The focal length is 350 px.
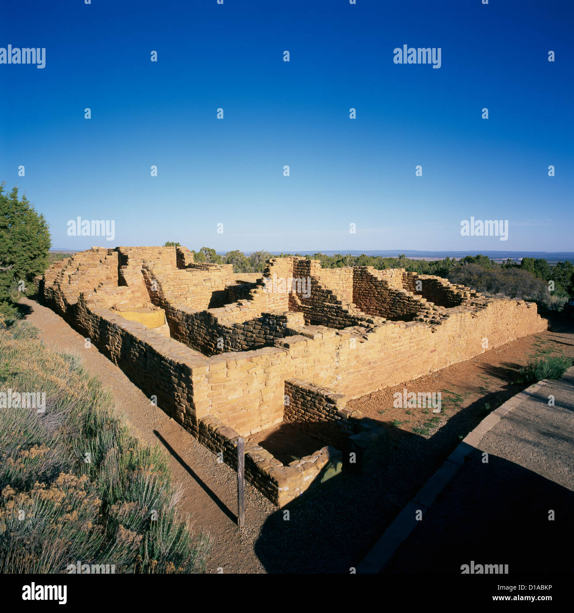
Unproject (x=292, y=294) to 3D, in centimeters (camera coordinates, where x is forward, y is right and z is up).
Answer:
(1359, 21, 48)

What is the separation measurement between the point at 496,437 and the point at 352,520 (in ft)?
12.0

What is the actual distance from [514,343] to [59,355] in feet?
53.6

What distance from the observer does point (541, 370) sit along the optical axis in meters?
9.76

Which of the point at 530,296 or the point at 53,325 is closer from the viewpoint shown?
the point at 53,325

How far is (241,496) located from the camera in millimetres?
4340

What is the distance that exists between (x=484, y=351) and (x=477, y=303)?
194 centimetres

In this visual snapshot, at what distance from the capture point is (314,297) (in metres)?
12.7

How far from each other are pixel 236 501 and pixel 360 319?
6710 mm

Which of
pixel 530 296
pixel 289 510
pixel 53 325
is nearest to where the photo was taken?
pixel 289 510

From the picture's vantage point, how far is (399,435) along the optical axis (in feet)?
22.5

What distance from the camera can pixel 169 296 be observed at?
40.6ft

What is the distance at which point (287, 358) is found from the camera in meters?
7.22

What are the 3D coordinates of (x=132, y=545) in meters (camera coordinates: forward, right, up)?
(3.33, -1.47, -2.27)

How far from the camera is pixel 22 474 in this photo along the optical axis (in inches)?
144

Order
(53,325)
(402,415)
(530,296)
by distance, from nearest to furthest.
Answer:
(402,415)
(53,325)
(530,296)

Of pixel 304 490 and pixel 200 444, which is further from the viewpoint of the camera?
pixel 200 444

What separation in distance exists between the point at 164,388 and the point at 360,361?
4.57 m

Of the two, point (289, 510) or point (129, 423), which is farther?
point (129, 423)

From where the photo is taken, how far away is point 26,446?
4273 mm

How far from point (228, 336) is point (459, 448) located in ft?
19.2

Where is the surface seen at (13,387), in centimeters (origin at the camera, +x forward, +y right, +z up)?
(568, -444, -131)

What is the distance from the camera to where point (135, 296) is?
13328mm
